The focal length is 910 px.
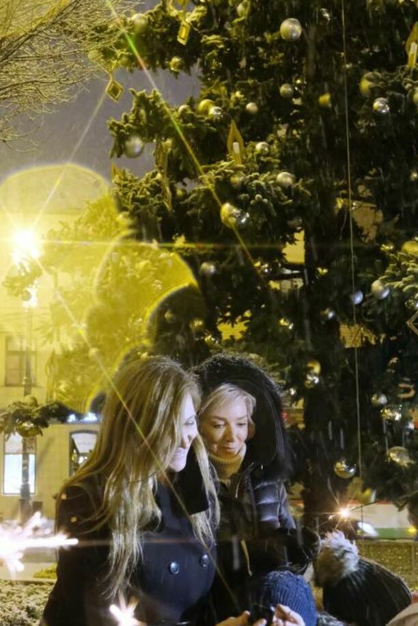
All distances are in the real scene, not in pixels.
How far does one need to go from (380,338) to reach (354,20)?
1872 mm

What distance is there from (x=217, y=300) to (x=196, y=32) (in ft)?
5.47

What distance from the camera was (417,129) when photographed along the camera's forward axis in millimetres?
5066

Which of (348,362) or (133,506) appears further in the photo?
(348,362)

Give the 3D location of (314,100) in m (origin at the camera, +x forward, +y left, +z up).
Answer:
(5.25, -0.60, 1.20)

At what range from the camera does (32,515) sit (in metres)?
3.53

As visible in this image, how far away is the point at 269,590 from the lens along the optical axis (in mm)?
2527

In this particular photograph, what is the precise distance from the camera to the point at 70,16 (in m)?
5.65

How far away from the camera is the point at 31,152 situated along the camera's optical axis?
5726 millimetres

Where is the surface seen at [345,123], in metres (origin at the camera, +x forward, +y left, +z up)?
(5.22, -0.78, 1.07)

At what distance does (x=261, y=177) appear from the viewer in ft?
16.0

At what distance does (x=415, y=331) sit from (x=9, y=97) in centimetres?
265

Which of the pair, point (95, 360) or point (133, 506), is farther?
point (95, 360)

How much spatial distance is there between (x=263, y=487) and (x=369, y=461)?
2189 millimetres

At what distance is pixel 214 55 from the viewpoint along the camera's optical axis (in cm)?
550

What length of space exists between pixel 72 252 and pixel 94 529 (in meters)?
3.15

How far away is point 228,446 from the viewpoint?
2.85 meters

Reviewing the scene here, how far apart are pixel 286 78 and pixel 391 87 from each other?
2.44 ft

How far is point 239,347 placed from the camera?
4894 mm

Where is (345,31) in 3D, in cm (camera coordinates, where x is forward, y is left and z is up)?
(534, -79, 161)

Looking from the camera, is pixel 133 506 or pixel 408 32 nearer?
pixel 133 506
